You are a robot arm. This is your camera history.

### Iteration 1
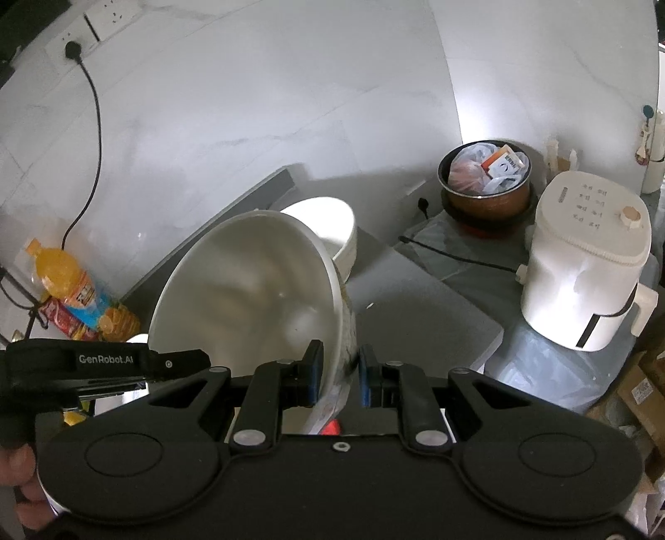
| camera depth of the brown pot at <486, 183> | 59.7 cm |
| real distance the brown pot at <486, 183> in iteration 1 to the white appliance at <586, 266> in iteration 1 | 34.8 cm |

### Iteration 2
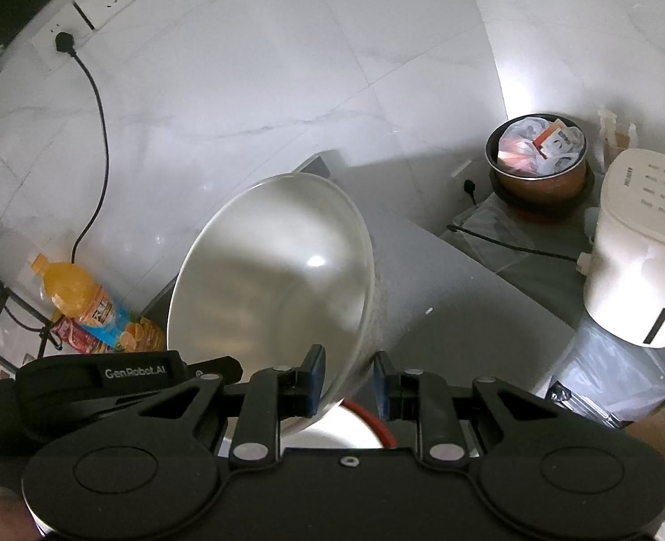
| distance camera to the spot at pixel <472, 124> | 72.8 cm |
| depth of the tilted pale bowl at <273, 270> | 20.2 cm |
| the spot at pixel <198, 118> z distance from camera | 44.6 cm |
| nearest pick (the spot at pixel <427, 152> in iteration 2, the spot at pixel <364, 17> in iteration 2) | the spot at pixel <364, 17> in iteration 2 |

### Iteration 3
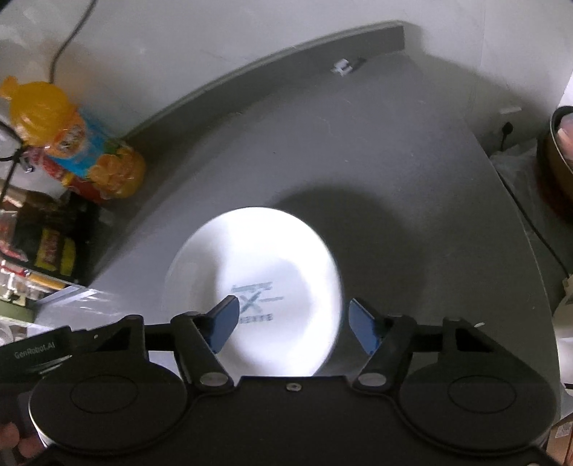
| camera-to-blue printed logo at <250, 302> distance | 23.4 cm |
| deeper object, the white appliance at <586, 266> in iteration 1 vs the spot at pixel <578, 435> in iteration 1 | the white appliance at <586, 266> in iteration 1 |
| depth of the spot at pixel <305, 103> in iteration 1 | 54.8 cm |
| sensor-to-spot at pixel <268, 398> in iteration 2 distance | 7.7 cm |
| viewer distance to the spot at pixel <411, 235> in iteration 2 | 40.8 cm |
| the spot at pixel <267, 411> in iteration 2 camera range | 7.1 cm |
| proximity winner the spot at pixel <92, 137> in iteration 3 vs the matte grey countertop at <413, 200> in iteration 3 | the matte grey countertop at <413, 200> in iteration 3 |
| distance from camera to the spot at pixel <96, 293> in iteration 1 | 41.2 cm |
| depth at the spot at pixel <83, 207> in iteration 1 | 39.1 cm |
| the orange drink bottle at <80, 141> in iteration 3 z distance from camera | 25.2 cm |
